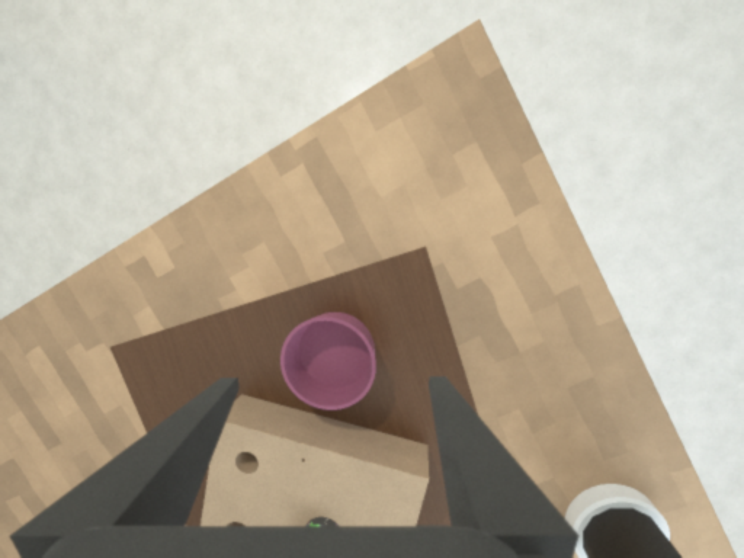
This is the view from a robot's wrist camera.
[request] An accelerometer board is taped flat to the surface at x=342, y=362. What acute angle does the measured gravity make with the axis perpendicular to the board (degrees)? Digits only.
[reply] 0
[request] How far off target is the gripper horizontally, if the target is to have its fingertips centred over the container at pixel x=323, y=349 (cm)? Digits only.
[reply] 8.9
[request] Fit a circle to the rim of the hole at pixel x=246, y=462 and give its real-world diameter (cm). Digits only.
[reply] 2.4
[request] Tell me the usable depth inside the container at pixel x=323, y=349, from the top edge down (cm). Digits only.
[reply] 3.2
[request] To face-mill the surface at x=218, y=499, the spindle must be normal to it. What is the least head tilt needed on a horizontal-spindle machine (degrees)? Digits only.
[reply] 90
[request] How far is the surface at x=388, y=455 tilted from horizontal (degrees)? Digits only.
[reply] 90
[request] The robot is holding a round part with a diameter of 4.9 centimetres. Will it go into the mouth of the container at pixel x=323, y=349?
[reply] yes
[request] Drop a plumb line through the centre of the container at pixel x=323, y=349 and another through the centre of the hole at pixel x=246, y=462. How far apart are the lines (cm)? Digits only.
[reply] 12.9
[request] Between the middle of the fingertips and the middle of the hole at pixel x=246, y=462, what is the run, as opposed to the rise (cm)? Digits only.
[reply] 21.8
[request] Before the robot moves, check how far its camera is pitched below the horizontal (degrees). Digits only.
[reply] 78
